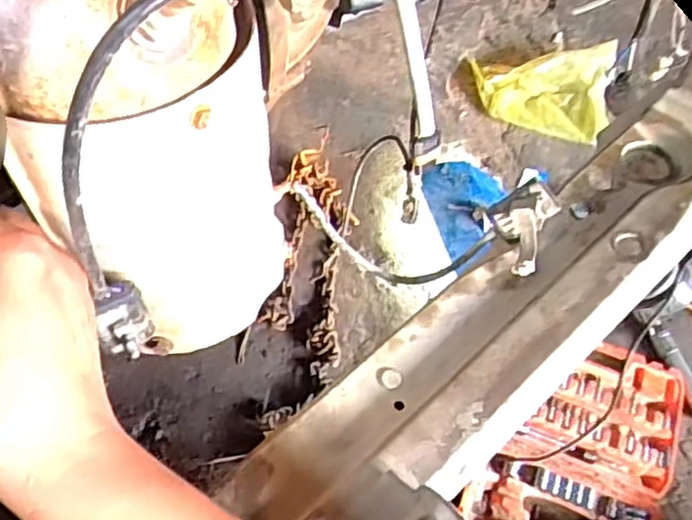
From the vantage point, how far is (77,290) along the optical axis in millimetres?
310

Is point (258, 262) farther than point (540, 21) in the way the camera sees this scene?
No

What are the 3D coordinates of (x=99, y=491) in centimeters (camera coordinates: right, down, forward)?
(-9.2, 8.6, 26.3)

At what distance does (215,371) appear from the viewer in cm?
99.4

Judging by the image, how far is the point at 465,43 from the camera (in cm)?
131.5

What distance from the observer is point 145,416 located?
953mm

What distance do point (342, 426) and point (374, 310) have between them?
57.8cm

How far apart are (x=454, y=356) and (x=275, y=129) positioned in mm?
810

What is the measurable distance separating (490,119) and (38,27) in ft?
3.352

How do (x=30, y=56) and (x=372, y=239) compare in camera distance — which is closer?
(x=30, y=56)

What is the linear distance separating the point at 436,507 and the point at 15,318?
22.9cm

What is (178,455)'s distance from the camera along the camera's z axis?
3.081ft

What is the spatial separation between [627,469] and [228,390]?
1.759ft

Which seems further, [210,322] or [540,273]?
[540,273]

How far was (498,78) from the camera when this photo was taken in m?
1.245

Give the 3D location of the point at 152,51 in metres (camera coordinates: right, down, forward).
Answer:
(-0.080, -0.086, 0.291)

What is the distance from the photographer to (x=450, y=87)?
1.267m

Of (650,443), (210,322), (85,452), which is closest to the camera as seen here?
(85,452)

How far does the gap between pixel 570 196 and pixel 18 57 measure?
0.412 meters

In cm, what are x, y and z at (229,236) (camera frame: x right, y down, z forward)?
(-7.1, -1.4, 42.6)

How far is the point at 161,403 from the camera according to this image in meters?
0.967

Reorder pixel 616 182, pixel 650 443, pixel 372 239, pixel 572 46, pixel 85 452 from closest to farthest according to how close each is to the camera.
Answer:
pixel 85 452
pixel 616 182
pixel 650 443
pixel 372 239
pixel 572 46

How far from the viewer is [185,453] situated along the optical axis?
939mm
